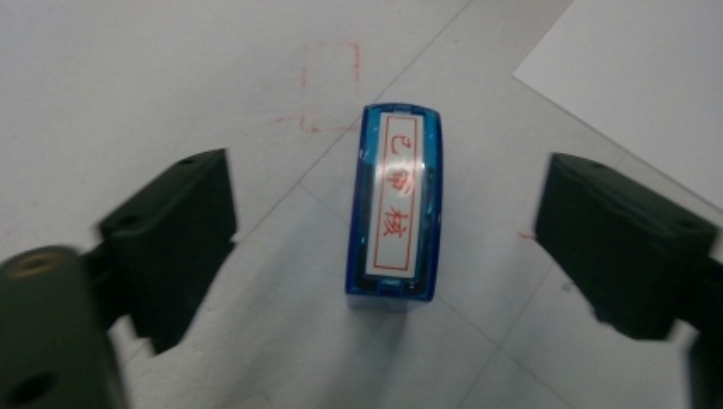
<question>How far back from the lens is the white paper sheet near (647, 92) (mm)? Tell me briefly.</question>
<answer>Approximately 154 mm.</answer>
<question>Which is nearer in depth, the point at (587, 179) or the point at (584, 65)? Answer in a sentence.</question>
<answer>The point at (587, 179) is nearer the lens.</answer>
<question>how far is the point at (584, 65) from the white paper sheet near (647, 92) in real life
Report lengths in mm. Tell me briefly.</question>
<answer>Straight line: 28 mm.</answer>
